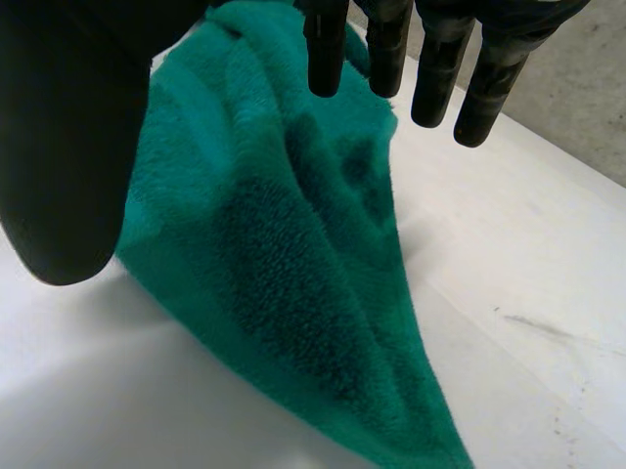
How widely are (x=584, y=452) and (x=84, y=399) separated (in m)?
0.177

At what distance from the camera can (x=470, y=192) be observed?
298 mm

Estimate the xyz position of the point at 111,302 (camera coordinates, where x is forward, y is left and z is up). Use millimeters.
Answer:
(120, 62, -22)

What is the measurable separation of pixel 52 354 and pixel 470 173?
1.052 feet

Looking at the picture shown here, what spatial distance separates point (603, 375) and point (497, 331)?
0.060 metres

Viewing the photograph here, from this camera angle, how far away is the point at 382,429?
0.121 metres

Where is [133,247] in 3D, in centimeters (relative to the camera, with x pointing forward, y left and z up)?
(13.8, 6.3, -0.6)

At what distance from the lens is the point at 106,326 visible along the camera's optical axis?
11.4 centimetres

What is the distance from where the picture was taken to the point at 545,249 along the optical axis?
10.76 inches

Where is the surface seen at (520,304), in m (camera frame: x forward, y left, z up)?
(0.209, -0.116, -0.040)

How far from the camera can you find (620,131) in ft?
1.793

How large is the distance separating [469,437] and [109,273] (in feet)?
0.448

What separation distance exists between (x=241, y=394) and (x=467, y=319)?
117 mm

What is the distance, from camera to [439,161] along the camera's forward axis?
0.325 meters

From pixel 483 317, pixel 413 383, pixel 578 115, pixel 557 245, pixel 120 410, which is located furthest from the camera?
pixel 578 115

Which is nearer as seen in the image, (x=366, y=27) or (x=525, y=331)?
(x=525, y=331)

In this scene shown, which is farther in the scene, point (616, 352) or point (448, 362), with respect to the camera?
point (616, 352)

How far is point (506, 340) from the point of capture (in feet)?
0.595

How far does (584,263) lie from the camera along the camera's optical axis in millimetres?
282

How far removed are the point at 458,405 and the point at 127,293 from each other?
12.4 cm

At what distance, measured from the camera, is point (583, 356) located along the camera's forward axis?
195mm

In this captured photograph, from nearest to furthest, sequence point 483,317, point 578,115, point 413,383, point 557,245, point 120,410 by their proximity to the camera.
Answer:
point 120,410
point 413,383
point 483,317
point 557,245
point 578,115

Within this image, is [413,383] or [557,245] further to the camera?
[557,245]
